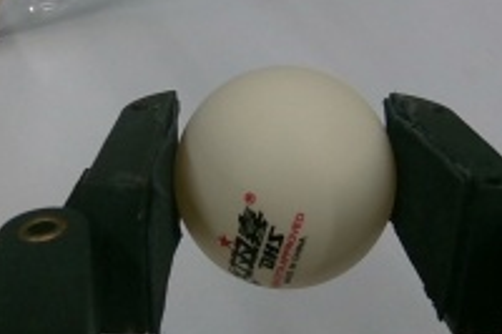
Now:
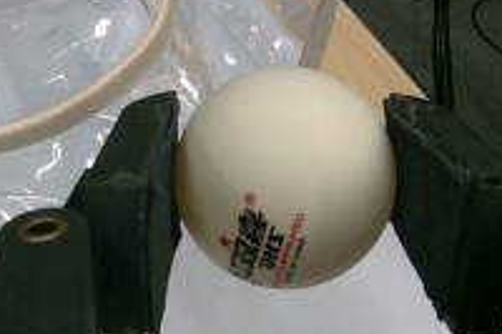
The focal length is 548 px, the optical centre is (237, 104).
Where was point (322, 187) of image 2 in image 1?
moved
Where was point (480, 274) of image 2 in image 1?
on the gripper
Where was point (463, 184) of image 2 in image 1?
on the gripper
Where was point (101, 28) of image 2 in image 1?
out of view
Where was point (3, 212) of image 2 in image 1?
out of view
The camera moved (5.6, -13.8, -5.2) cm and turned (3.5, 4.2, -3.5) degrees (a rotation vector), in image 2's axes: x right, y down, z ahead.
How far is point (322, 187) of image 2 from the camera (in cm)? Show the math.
In image 1: it moved, so can't triangulate
Depth by eye ≈ 7.0 cm
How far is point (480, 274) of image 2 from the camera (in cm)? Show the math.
In image 1: it moves with the camera, so can't triangulate
Depth by eye ≈ 7.1 cm
